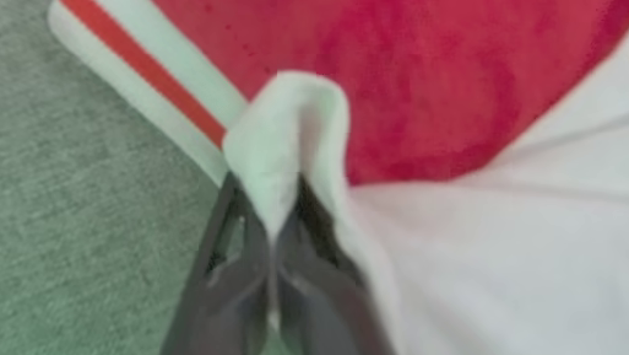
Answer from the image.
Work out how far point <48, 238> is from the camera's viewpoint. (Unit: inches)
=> 4.0 in
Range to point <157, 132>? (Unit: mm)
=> 100 mm
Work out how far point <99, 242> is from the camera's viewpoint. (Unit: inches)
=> 4.0 in
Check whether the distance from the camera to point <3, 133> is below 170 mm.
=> yes
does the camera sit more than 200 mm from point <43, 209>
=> no
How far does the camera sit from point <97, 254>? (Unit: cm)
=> 10.3 cm
